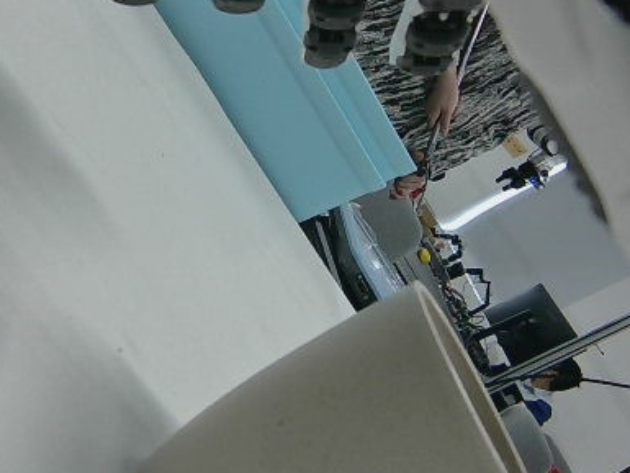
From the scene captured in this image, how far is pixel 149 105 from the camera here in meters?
0.453

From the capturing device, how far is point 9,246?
0.235 m

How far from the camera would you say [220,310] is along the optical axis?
1.289 ft

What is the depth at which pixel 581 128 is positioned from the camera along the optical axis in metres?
0.086

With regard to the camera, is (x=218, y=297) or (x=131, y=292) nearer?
(x=131, y=292)

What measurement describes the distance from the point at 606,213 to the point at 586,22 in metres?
0.023

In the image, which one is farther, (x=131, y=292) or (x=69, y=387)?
(x=131, y=292)

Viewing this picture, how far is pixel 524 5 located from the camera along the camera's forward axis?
3.28 inches

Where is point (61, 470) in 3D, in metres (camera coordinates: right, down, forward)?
(-0.070, 0.065, 0.211)

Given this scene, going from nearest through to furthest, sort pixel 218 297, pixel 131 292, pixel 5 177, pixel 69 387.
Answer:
pixel 69 387 → pixel 5 177 → pixel 131 292 → pixel 218 297

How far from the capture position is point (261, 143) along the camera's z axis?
0.670 meters

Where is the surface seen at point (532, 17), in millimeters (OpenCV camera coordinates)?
(24, -24, 83)

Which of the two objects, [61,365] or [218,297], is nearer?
[61,365]

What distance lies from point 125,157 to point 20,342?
0.551 ft

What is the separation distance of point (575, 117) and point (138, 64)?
42.3 centimetres

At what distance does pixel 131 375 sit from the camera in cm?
27.3

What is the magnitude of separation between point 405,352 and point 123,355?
4.61 inches

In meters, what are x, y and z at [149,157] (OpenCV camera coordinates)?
(-0.090, -0.043, 0.406)

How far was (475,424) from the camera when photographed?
0.635ft

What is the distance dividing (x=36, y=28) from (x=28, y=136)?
86 mm

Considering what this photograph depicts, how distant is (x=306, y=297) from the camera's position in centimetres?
59.0

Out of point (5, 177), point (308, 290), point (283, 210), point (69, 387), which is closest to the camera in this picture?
point (69, 387)

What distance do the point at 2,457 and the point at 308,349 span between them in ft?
0.286
